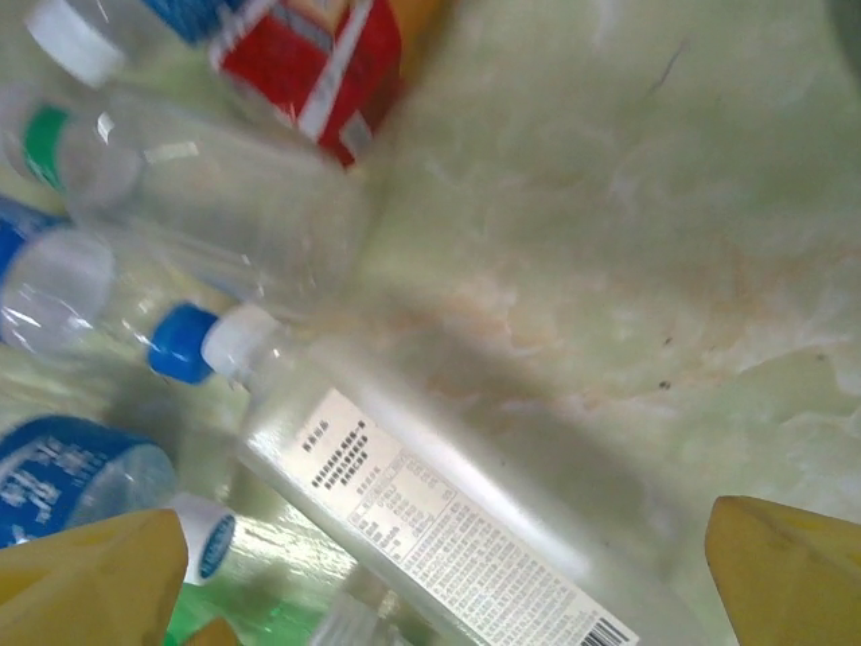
Suppose the red-lettered label @ (320, 59) is slid to the left in the camera's view while the gripper stays still. Relative to the gripper, is the red-lettered label @ (320, 59) moving toward it or away from it? Return JSON. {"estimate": "away from it"}
In a y-up frame laid over the photo, is the y component of the offset vector from the bottle @ (501, 565) toward the red-lettered label @ (320, 59) positive or negative? Return JSON. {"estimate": "positive"}
In the camera view, does sliding the bottle @ (501, 565) toward the pale blue label @ (51, 456) mean moving it left or right? Return JSON. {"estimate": "left"}
Is there more horizontal room between the pale blue label @ (51, 456) and the right edge of the photo than between it and the left edge? Return JSON. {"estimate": "yes"}
In top-left-origin pixel coordinates, would checking whether the y of the pale blue label @ (51, 456) exceeds the y of the red-lettered label @ (320, 59) return true? Return JSON. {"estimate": "yes"}
If you convert top-origin pixel y to y-up coordinates using y' = height - y, which has the smaller y', the pale blue label @ (51, 456) or the bottle @ (501, 565)? Return JSON. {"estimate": "the bottle"}
